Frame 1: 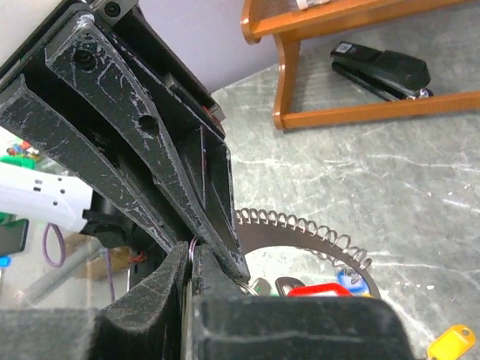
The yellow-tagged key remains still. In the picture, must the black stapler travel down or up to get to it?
Down

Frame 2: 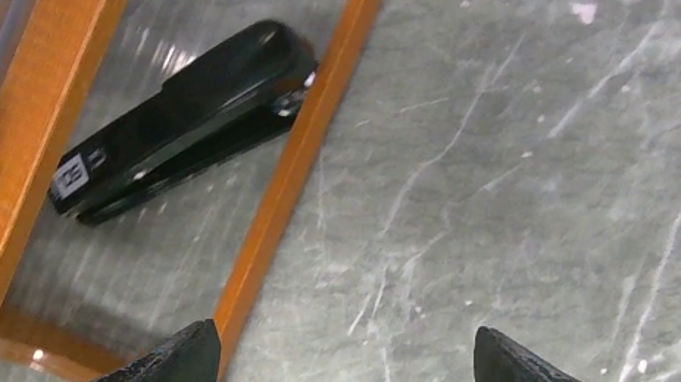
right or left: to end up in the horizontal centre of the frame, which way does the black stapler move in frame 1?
Left

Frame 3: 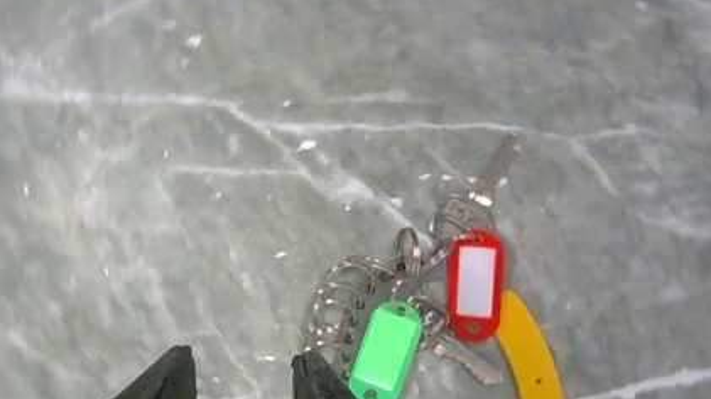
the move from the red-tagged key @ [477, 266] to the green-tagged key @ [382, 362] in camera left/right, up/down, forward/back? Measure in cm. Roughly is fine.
4 cm to the left, 4 cm down and 1 cm forward

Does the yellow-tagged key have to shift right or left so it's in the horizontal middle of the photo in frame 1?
Left

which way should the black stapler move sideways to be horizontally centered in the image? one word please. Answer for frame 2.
Right

